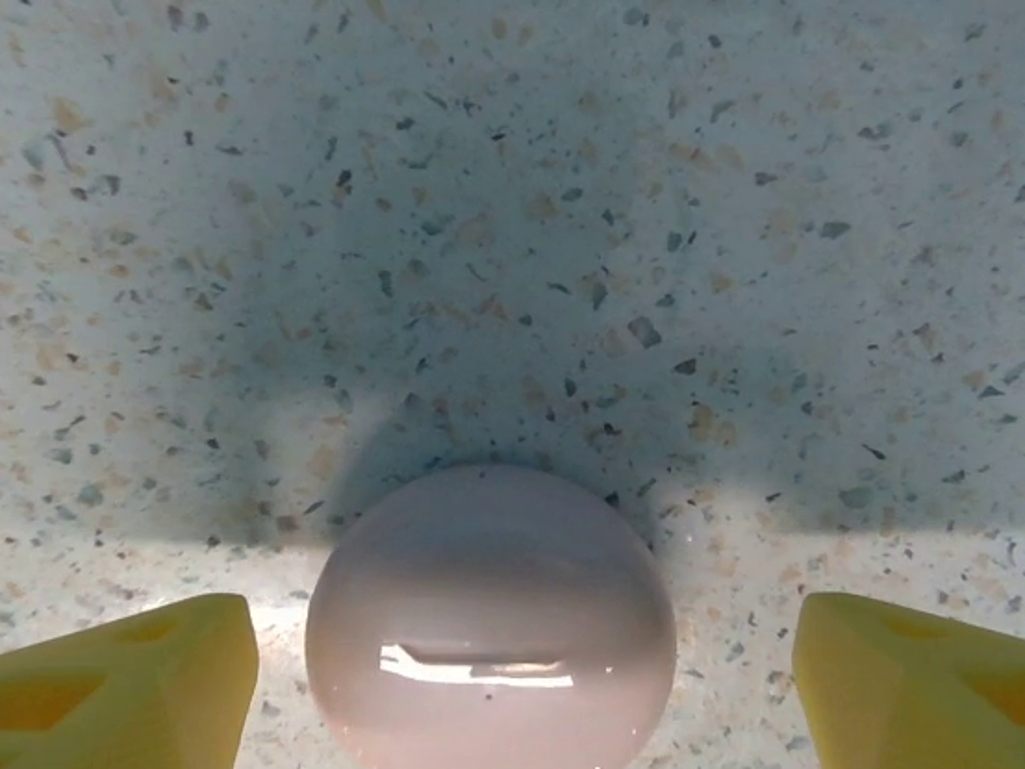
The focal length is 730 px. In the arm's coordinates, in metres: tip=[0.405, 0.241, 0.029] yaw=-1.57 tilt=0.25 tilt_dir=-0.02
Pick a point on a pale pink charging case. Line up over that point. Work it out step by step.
Pale pink charging case: at (492, 630)
Where the gripper would land: (523, 628)
Gap right in the image ≈ -0.004 m
Gap up in the image ≈ 0.003 m
Image right, in the arm's axes = (cos(yaw), sin(yaw)) = (cos(-1.57), sin(-1.57)) = (0.001, -1.000)
Image up, in the arm's axes = (-sin(yaw), cos(yaw)) = (1.000, 0.001)
Move = gap right * image right + gap up * image up = -0.004 * (0.001, -1.000) + 0.003 * (1.000, 0.001) = (0.003, 0.004) m
Target = tip + move = (0.405, 0.241) + (0.003, 0.004) = (0.408, 0.245) m
Length of the move = sqrt(0.003^2 + 0.004^2) = 0.005 m
Lined up before the move (within 0.02 m)? 0.005 < 0.02, so yes
